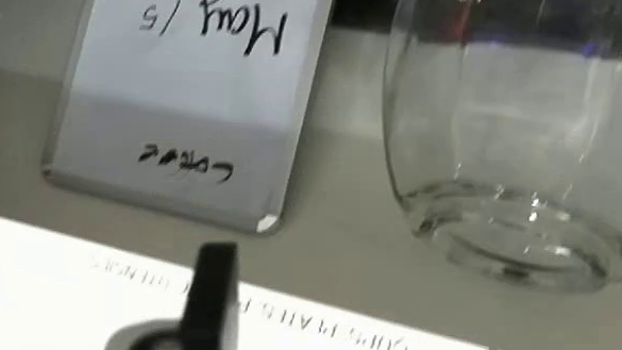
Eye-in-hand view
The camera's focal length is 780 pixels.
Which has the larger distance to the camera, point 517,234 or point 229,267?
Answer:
point 517,234
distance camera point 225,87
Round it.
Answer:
77 centimeters
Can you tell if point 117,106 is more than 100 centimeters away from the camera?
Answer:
no
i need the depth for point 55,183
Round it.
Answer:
82 centimeters
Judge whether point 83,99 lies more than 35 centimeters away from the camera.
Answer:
yes
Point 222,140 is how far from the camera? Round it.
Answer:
76 centimeters
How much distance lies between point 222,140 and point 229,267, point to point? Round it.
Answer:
62 centimeters
